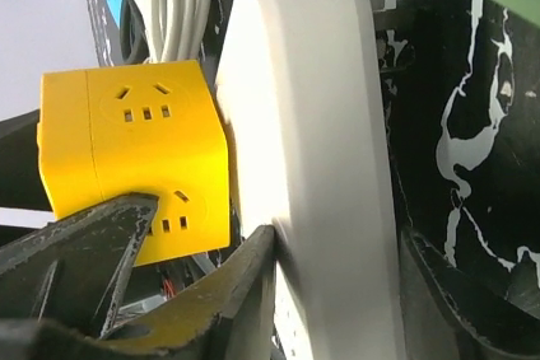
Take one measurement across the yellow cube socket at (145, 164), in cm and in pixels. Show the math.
Real size ≈ 5.8 cm
Opposite edges: (40, 172), (226, 158)
Apparent size = √((226 - 40)² + (172 - 158)²) = 187 px
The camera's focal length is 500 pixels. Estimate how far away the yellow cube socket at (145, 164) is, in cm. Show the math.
Depth = focal length · real size / apparent size = 500 · 5.8 / 187 = 15.5 cm
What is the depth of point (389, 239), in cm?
13.3
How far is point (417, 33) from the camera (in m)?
0.15
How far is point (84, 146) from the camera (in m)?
0.16
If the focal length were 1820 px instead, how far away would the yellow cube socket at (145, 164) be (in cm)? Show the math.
Depth = focal length · real size / apparent size = 1820 · 5.8 / 187 = 56.4 cm
